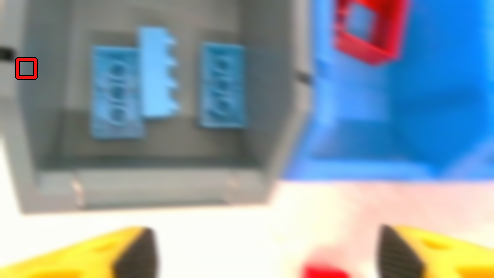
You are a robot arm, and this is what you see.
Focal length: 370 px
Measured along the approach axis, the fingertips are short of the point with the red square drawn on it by ten centimetres.
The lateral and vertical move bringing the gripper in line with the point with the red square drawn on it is eleven centimetres to the left and one centimetre up.
